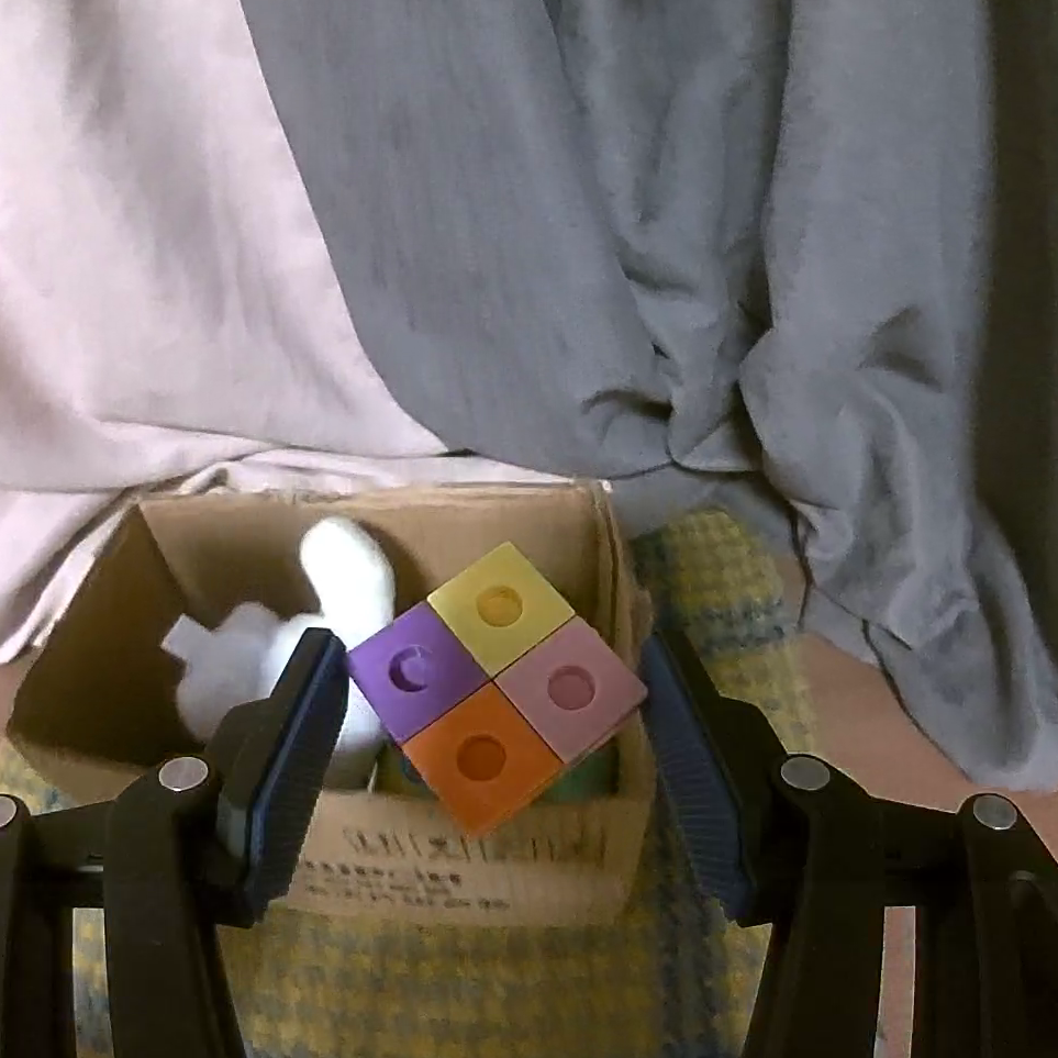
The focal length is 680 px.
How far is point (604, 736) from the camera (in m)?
0.108
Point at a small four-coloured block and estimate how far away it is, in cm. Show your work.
Position in the image: (490, 682)
Opposite edges: (405, 753), (580, 618)
Size in pixels = sqrt((580 - 405)^2 + (753 - 618)^2) = 221 px
Physical size: about 3.8 cm
Distance = focal length * physical size / size in pixels = 680 * 3.8 / 221 = 11.7 cm
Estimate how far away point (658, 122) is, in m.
0.306
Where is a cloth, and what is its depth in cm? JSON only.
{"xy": [856, 117], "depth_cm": 21.6}
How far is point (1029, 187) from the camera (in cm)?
25.7
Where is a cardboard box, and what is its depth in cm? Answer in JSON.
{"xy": [93, 717], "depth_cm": 24.7}
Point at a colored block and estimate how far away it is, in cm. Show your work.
Position in the image: (496, 608)
Opposite edges: (458, 639), (539, 576)
Size in pixels = sqrt((539 - 458)^2 + (639 - 576)^2) = 103 px
Physical size: about 1.9 cm
Distance = focal length * physical size / size in pixels = 680 * 1.9 / 103 = 12.5 cm
